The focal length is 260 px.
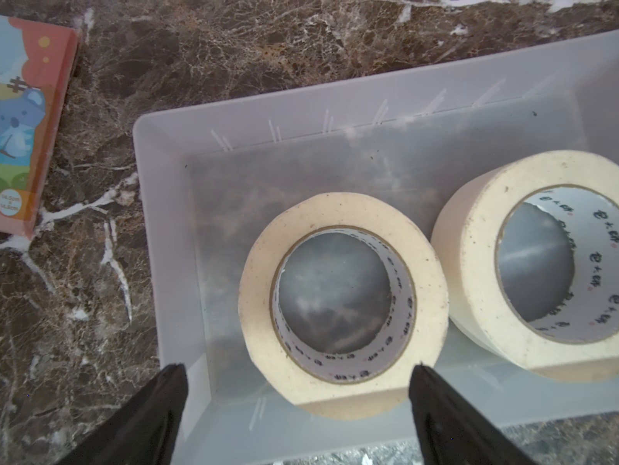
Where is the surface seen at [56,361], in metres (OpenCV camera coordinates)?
(-0.178, 0.085, 0.175)

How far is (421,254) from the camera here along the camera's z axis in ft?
0.465

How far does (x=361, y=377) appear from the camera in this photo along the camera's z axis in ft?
0.457

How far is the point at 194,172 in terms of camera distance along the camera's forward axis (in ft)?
0.599

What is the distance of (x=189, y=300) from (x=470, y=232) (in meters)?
0.168

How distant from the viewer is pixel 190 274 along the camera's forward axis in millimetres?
168

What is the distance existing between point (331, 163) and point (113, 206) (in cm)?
15.9

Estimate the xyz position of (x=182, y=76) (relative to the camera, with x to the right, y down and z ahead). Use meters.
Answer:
(-0.094, -0.108, 0.188)

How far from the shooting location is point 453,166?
0.612ft

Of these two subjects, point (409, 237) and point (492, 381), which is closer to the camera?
point (409, 237)

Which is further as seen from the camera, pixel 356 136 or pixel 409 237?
pixel 356 136

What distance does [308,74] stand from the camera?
7.48 inches

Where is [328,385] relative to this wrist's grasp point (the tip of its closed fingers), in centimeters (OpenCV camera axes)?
(1.3, 2.5, 4.1)

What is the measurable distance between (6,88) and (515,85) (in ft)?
1.146

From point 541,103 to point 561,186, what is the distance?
0.076m

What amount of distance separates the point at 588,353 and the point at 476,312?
0.062 meters

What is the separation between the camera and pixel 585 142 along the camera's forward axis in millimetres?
189

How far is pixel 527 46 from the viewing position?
0.195 m

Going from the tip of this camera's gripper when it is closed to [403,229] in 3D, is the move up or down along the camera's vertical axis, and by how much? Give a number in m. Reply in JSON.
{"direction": "up", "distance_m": 0.051}

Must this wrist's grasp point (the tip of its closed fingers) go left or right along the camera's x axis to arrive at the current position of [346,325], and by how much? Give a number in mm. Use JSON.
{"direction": "right", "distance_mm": 28}

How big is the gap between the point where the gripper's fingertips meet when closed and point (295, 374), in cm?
4.5

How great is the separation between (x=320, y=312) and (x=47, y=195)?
213 millimetres

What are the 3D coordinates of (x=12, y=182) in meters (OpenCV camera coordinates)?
(-0.210, -0.033, 0.174)

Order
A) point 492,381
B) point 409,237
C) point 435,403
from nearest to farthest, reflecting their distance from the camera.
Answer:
point 435,403
point 409,237
point 492,381

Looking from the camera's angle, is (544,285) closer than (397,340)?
No

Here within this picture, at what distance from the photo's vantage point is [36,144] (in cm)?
17.6

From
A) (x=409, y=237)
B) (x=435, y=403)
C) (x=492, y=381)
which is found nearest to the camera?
(x=435, y=403)
